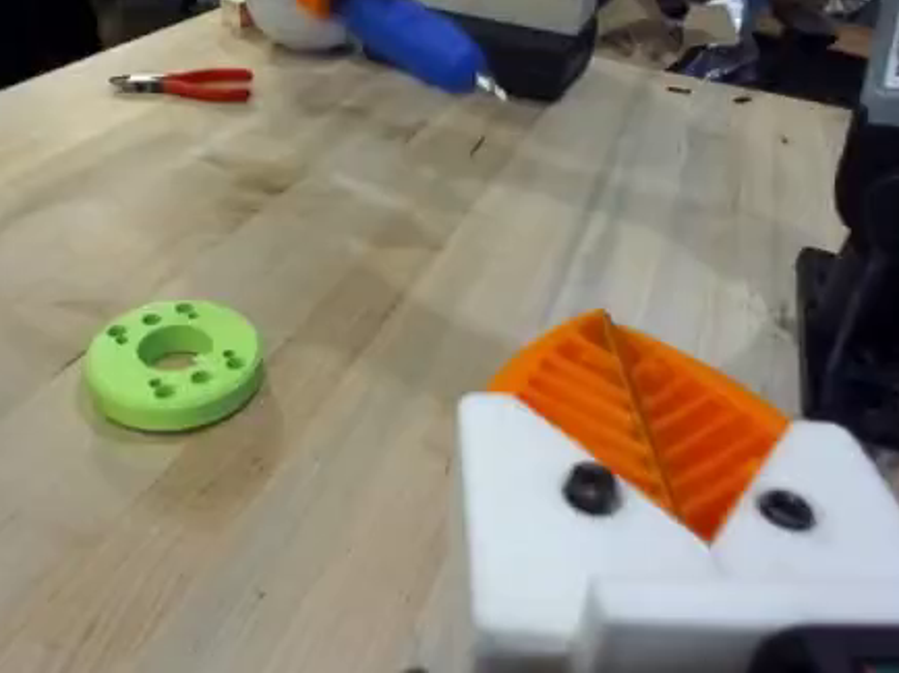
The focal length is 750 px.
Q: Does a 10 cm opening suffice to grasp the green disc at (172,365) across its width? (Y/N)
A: Y.
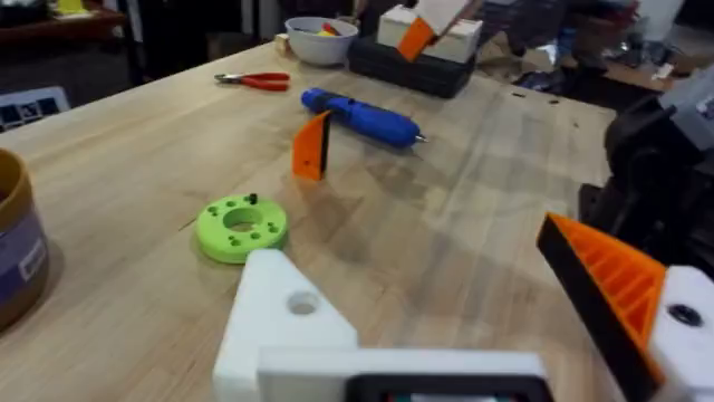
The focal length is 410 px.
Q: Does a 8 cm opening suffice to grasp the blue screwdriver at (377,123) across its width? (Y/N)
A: Y.
